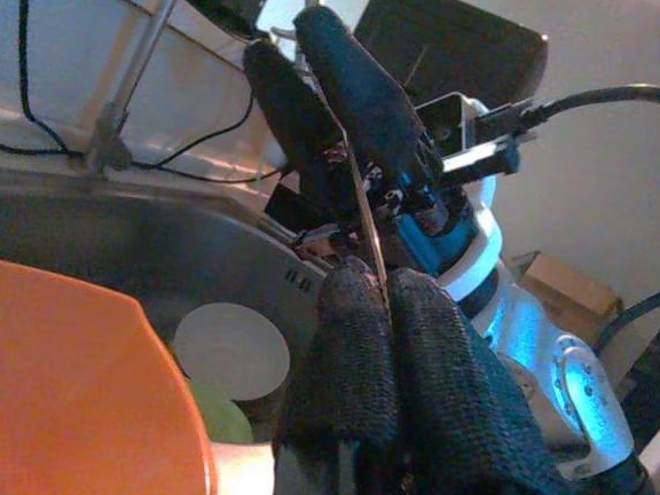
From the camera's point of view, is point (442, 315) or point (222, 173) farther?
point (222, 173)

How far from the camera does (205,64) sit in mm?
655

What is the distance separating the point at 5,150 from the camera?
468 mm

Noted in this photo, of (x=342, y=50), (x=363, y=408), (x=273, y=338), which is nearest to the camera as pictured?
(x=363, y=408)

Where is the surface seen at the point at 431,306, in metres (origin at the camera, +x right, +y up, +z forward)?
(0.016, -0.010, 0.074)

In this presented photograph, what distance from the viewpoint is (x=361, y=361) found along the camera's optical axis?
64 mm

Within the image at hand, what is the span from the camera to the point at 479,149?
0.179m

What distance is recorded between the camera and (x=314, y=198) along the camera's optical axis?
0.186m

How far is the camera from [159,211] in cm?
60.5

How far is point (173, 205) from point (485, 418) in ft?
2.018

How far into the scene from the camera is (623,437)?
0.783 ft

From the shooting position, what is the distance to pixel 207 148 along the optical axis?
78.8 cm

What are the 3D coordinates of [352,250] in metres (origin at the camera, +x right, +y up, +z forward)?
(0.008, -0.001, 0.181)

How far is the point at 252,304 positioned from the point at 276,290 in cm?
4.4

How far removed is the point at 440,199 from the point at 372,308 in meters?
0.107

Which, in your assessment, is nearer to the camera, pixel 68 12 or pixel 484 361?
pixel 484 361

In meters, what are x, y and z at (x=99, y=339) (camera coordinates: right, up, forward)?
(-0.109, -0.043, 0.217)

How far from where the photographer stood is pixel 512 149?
177mm

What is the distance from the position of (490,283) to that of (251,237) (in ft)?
1.766

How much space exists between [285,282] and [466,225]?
542 mm

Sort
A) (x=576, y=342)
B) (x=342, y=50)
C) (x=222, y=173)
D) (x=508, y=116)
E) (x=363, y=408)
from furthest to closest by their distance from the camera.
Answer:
(x=222, y=173), (x=576, y=342), (x=508, y=116), (x=342, y=50), (x=363, y=408)

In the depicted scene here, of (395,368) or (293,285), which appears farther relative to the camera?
(293,285)

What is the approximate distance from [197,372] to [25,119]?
0.356 meters
